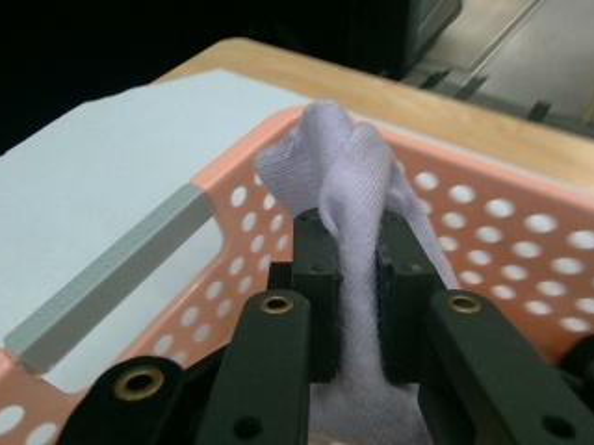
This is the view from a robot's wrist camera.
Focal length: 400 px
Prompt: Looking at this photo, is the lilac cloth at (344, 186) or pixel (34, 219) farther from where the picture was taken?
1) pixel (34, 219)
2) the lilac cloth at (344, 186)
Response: 1

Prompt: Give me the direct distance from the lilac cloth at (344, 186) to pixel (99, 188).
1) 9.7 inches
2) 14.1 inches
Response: 1

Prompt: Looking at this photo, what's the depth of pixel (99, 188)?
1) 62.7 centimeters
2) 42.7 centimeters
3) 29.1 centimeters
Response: 3

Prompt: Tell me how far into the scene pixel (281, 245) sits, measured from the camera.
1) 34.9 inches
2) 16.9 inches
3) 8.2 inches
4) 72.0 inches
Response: 3

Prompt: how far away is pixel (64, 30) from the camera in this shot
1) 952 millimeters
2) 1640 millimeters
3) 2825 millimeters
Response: 1

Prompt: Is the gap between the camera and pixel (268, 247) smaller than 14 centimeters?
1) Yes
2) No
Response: 2

